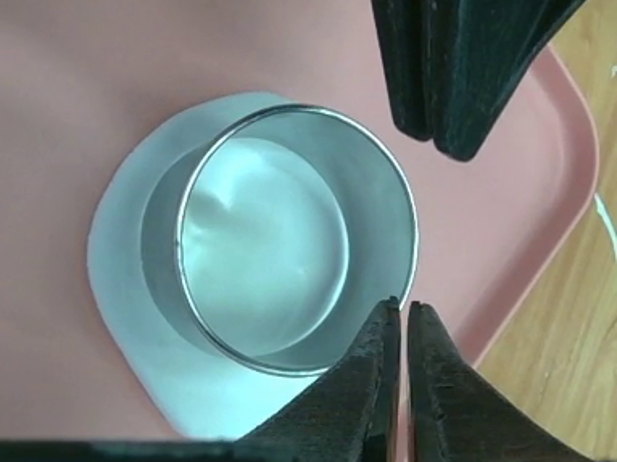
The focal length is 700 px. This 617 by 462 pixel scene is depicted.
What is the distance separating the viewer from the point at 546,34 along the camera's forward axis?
0.473 ft

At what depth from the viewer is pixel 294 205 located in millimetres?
220

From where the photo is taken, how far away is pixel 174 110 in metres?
0.21

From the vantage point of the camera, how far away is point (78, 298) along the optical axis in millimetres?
196

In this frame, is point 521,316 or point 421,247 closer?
point 421,247

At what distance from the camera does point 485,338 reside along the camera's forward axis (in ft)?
0.82

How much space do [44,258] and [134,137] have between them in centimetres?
4.0

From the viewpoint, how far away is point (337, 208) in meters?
0.23

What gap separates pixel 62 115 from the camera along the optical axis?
0.641 ft

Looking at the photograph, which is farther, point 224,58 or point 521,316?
point 521,316

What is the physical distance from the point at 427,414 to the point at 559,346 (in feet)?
0.71

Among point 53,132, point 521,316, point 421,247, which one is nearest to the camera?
point 53,132

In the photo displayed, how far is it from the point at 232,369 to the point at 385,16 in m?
0.12

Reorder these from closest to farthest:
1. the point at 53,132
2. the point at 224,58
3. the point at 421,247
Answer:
1. the point at 53,132
2. the point at 224,58
3. the point at 421,247

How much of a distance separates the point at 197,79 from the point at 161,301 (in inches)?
2.59

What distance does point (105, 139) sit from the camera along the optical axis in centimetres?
20.0

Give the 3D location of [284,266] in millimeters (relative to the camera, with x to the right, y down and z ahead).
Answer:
(-7, 11, 218)

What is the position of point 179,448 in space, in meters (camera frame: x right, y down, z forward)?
(-0.006, 0.011, 0.037)

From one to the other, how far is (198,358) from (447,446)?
0.14 m

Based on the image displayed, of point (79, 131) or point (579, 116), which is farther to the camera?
point (579, 116)

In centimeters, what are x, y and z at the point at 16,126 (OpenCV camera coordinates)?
(-7.4, -2.7, 19.1)

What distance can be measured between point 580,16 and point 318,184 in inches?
6.05

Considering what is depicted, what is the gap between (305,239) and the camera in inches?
8.74
